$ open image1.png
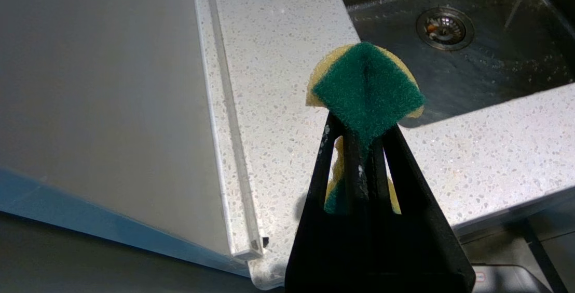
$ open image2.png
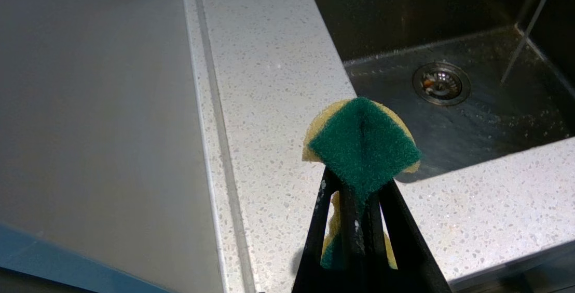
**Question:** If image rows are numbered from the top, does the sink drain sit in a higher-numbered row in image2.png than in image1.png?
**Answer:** Yes

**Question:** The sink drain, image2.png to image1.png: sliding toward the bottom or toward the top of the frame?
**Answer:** Toward the top

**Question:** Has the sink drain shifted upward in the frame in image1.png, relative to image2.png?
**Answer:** Yes

